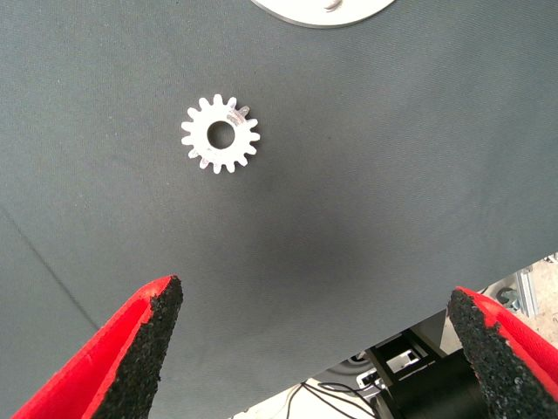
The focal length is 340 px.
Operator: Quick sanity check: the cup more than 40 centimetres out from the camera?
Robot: The camera can't see the cup from here.
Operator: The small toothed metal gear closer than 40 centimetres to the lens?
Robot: yes
